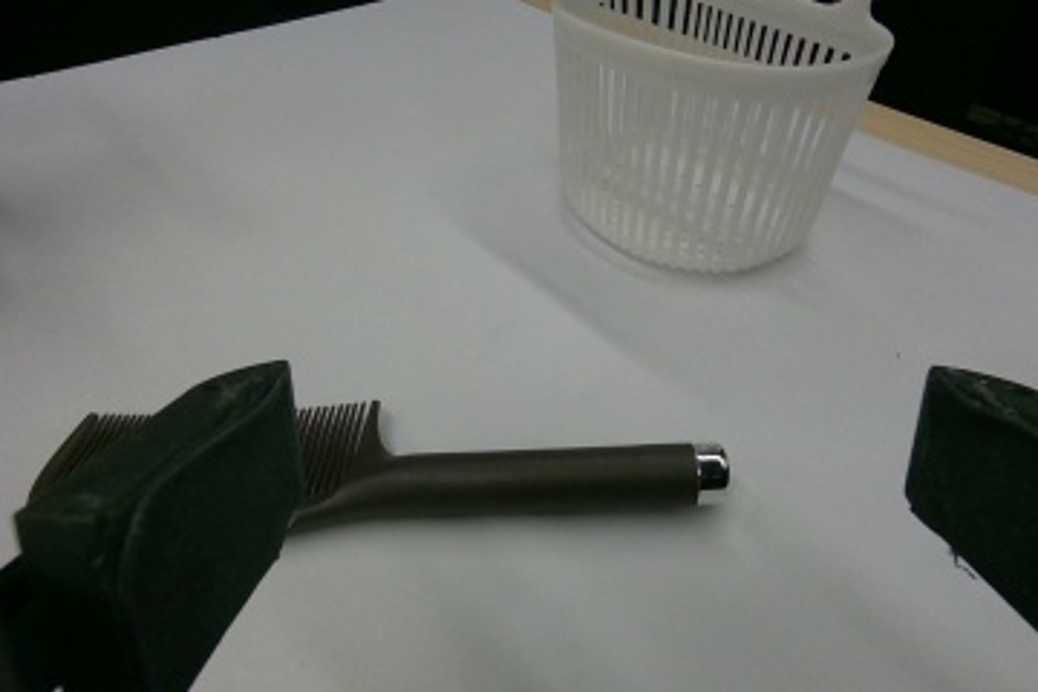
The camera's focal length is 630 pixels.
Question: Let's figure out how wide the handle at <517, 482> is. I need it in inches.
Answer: Something like 0.7 inches.

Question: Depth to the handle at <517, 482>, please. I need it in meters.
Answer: Somewhere near 0.184 meters.

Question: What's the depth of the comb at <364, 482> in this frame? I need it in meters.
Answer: I'd say 0.188 meters.

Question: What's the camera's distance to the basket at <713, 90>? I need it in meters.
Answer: The depth is 0.213 meters.

